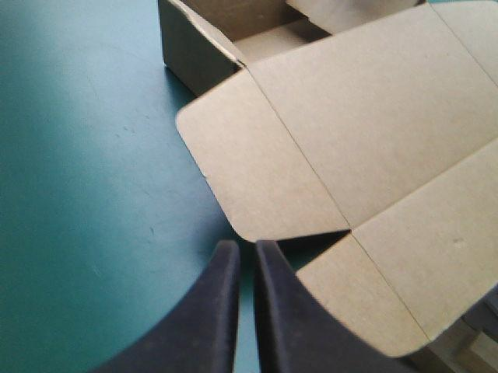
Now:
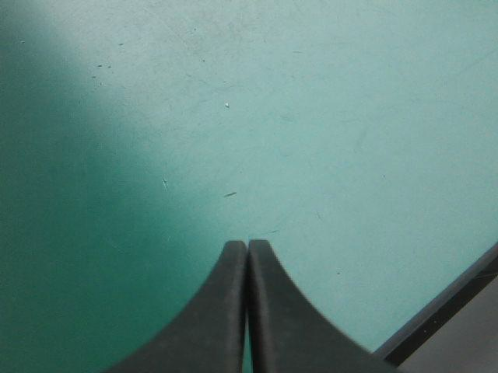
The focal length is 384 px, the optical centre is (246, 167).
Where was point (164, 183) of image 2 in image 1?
[151, 229]
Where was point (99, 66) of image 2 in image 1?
[123, 126]
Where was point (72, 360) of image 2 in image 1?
[35, 356]
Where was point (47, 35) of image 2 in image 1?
[86, 91]
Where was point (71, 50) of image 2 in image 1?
[103, 108]
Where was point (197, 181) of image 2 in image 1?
[177, 234]
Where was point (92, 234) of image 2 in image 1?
[80, 256]
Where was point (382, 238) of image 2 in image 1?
hidden
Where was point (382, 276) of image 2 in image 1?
hidden
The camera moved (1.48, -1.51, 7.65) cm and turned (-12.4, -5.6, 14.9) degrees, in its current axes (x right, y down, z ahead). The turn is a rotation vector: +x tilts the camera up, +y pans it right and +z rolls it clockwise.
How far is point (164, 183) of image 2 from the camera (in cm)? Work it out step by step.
Same point in image 1: (151, 229)
Lens distortion: small
With the camera's turn undone = (151, 229) rotated by (12.4, 5.6, -14.9) degrees = (199, 163)
Parallax in x = 199 - 164 = 35 px
Pixels from centre = 199 - 246 = -47 px
Depth = (focal length × move right - pixels from centre × move ahead) / parallax = (384 × 1.48 - (-47) × 7.65) / 35 = (568.32 - (-359.55)) / 35 = 927.87 / 35 = 26.5 cm
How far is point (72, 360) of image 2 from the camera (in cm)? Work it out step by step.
Same point in image 1: (35, 356)
Lens distortion: small
With the camera's turn undone = (35, 356) rotated by (12.4, 5.6, -14.9) degrees = (135, 293)
Parallax in y = 293 - 360 = -67 px
Pixels from centre = 293 - 167 = 126 px
Depth = (focal length × move down - pixels from centre × move ahead) / parallax = (384 × (-1.51) - 126 × 7.65) / (-67) = (-579.84 - 963.9) / (-67) = -1543.74 / (-67) = 23.0 cm
